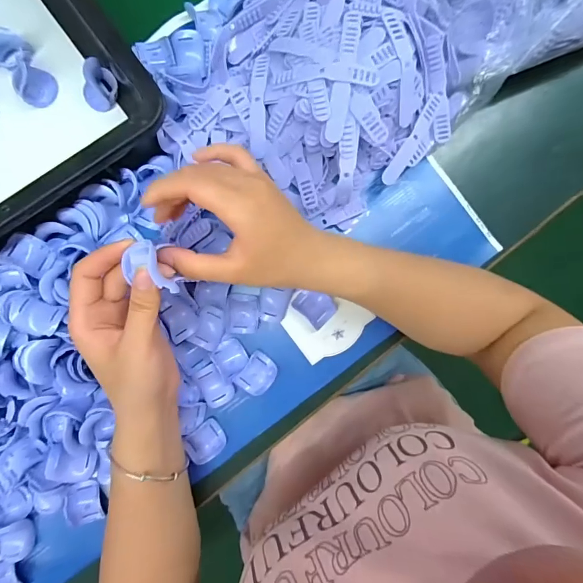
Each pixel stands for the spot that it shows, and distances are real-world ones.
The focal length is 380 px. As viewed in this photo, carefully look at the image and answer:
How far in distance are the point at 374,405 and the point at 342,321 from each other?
5.52 inches

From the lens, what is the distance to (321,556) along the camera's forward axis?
0.244 m

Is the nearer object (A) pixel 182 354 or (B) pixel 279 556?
(B) pixel 279 556

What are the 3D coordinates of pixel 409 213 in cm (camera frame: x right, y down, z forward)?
(11.5, -7.6, 38.2)

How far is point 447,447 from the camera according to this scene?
26.4 centimetres

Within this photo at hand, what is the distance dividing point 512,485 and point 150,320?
238 mm

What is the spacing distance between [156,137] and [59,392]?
0.248 m

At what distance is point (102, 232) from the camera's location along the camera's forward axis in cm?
32.9

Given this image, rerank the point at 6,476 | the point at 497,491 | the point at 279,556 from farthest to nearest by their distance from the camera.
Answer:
the point at 6,476
the point at 279,556
the point at 497,491

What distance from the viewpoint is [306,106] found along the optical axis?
314 mm

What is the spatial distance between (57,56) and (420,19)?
1.092ft

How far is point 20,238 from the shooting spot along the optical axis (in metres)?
0.319

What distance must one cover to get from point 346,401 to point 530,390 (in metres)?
0.233

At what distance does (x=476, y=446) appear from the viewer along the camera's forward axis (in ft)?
0.855

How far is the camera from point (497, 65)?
13.36 inches

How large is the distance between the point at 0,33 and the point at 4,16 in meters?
0.052

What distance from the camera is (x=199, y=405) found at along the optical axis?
0.349m

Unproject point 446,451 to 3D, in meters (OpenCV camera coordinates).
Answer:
(0.104, 0.108, 0.259)

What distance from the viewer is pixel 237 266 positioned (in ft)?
0.863

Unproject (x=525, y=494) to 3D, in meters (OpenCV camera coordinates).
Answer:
(0.127, 0.112, 0.212)

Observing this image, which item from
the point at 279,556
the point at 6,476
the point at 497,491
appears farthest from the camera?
the point at 6,476

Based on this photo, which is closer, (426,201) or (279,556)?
(279,556)
